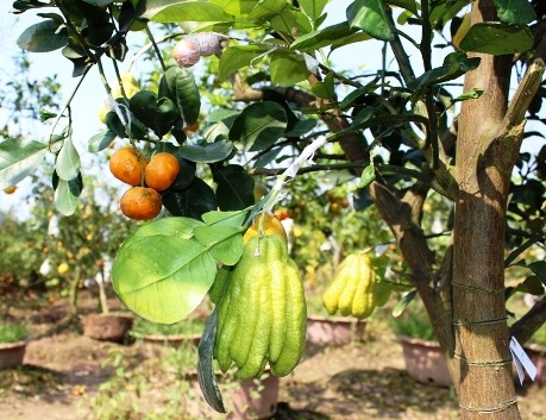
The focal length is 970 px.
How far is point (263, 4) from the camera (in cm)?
124.8
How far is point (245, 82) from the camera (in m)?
1.89
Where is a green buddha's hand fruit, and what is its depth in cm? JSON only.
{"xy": [262, 312], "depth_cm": 117.5}
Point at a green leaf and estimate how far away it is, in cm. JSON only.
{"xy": [163, 276], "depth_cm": 111.1}
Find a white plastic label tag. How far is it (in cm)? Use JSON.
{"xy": [521, 361], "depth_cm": 153.6}
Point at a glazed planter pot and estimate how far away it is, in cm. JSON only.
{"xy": [238, 399], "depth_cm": 403.5}
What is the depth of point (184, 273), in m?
1.12
